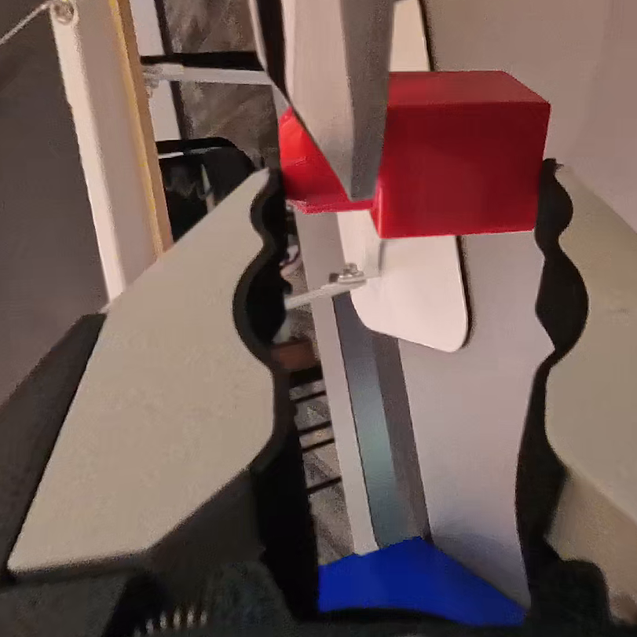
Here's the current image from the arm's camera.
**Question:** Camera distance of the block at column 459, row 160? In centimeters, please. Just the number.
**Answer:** 13.4

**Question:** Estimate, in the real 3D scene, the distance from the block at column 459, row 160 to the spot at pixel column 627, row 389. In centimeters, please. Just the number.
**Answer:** 7.3

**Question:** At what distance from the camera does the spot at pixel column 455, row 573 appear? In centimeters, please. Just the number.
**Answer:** 43.9

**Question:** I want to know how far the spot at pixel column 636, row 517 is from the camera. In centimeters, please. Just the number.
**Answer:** 6.3

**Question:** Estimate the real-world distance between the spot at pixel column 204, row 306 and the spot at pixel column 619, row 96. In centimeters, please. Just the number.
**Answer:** 19.9

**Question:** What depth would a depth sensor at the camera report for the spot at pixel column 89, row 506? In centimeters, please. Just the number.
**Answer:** 7.3

